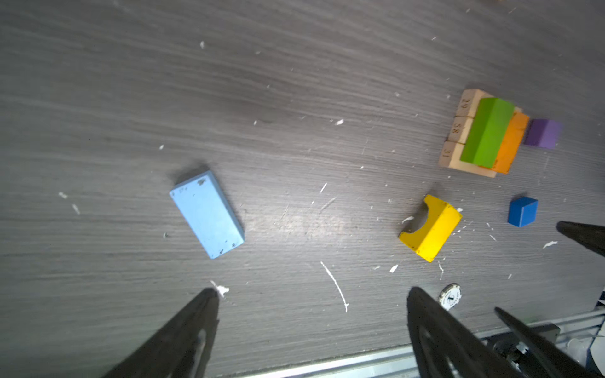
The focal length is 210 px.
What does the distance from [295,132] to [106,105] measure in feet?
0.419

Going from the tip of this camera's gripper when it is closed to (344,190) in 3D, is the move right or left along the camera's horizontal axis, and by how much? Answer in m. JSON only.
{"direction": "right", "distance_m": 0.036}

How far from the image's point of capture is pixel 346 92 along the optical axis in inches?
7.18

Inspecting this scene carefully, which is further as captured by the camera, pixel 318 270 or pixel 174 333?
pixel 318 270

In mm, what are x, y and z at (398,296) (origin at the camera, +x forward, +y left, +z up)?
(268, -113, -137)

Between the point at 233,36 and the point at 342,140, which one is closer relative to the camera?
the point at 233,36

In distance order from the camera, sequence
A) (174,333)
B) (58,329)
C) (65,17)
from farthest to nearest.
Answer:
1. (58,329)
2. (65,17)
3. (174,333)

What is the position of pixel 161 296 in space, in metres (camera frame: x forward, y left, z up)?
(0.180, 0.126, -0.092)

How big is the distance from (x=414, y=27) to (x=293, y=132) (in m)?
0.138

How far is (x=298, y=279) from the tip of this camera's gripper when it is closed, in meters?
0.131

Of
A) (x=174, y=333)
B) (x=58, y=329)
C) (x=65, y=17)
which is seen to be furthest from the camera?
(x=58, y=329)

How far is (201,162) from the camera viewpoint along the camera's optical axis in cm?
16.3

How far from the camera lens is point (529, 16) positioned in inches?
8.65

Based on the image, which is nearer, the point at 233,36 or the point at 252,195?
the point at 233,36

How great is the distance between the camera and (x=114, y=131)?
0.142m

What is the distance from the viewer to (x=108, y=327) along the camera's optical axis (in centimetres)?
17.3

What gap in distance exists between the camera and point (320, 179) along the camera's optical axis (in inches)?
7.73

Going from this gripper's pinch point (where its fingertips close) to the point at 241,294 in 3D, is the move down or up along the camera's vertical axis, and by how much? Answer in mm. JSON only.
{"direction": "down", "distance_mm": 51}

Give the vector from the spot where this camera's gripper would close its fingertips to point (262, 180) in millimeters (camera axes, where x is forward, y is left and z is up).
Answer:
(87, 39, 51)

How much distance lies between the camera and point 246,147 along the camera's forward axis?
0.170 m

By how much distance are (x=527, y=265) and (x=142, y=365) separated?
1.616 feet

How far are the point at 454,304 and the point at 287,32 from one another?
379 millimetres

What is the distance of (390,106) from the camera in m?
0.198

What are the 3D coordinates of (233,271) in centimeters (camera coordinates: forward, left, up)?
(19.4, 7.0, -7.8)

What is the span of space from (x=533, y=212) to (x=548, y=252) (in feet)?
0.441

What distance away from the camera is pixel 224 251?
172 mm

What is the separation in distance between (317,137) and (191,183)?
0.344 ft
